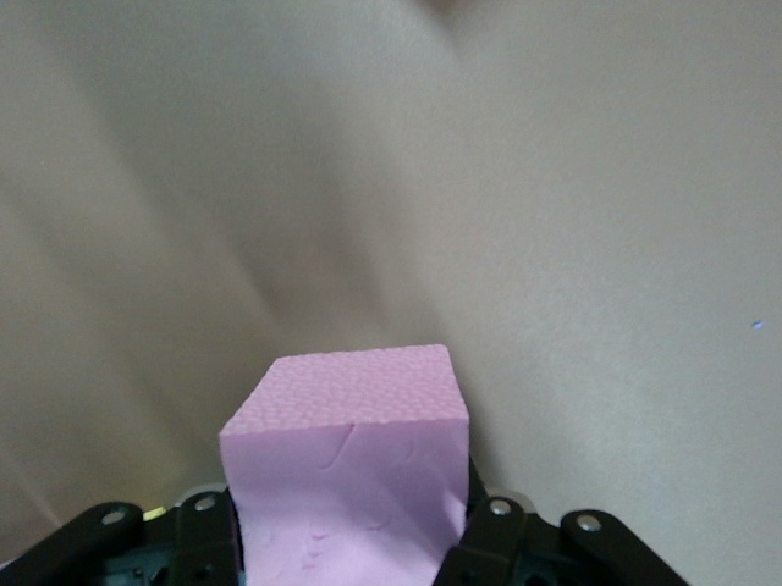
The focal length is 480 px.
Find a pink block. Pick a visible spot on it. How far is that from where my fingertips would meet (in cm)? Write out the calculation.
Where the fingertips would meet: at (365, 477), depth: about 16.4 cm
Pink block: at (346, 448), depth: about 11.2 cm
Forward = object depth - fingertip depth = 11.2 - 16.4 = -5.2 cm
Right of the fingertips: about -0.1 cm
Down from the fingertips: about -2.7 cm
Distance = sqrt(forward^2 + right^2 + down^2) = sqrt((-5.2)^2 + (-0.1)^2 + (-2.7)^2) = 5.9 cm
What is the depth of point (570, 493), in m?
0.305
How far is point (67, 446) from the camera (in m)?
0.327
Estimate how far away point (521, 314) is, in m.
0.278
